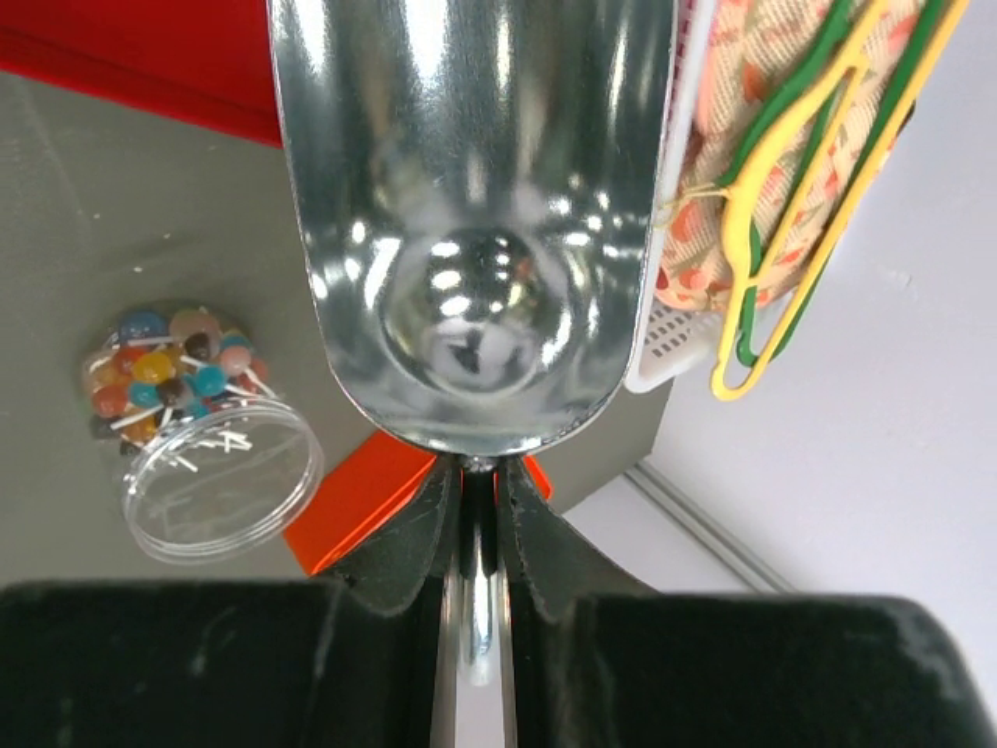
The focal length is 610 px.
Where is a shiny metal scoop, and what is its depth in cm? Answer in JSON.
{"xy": [472, 141], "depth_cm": 9.7}
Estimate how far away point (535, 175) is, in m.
0.100
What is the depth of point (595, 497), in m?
0.858
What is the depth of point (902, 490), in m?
0.577
